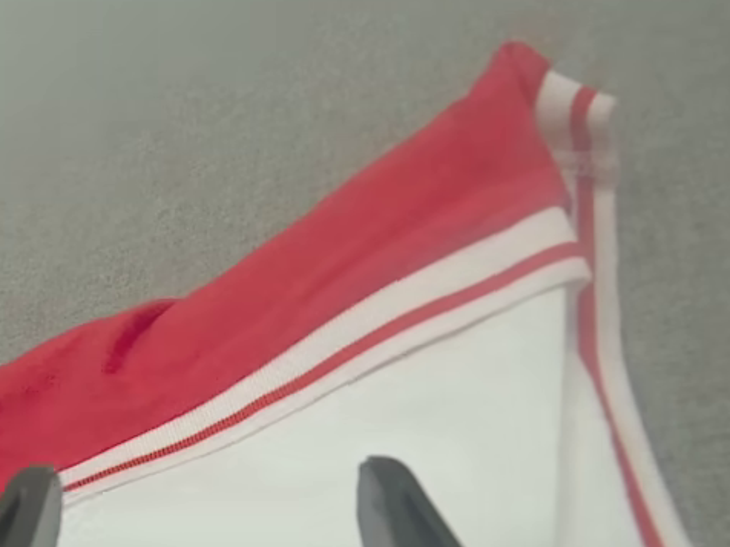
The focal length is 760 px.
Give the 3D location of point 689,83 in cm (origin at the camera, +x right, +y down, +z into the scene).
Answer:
(7.3, -4.2, 20.5)

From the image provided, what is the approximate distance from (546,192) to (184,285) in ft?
0.371

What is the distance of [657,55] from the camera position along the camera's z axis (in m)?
0.217

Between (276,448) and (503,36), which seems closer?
(276,448)

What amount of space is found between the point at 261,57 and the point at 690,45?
0.532ft

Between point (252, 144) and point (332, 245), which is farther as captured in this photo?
point (252, 144)

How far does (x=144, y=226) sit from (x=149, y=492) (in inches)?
4.87

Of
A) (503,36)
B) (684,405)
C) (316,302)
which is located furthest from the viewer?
(503,36)

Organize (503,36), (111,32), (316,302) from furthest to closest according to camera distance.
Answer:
(111,32)
(503,36)
(316,302)

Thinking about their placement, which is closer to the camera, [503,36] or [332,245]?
[332,245]

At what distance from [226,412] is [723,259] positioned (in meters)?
0.106

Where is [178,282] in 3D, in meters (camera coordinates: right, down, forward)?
(-0.058, 0.002, 0.234)

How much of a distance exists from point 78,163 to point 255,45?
0.092 metres

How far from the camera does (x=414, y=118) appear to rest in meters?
0.241

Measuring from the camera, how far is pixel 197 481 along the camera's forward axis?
0.538ft

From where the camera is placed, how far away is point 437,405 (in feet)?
0.505

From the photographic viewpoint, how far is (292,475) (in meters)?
0.157

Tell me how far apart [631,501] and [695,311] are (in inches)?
1.72

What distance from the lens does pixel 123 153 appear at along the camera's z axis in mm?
319

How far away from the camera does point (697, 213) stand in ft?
0.585

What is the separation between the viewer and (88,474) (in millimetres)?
175

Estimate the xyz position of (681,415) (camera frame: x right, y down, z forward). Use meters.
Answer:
(0.057, 0.027, 0.149)

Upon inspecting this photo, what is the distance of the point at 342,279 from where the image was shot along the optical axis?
0.572 ft
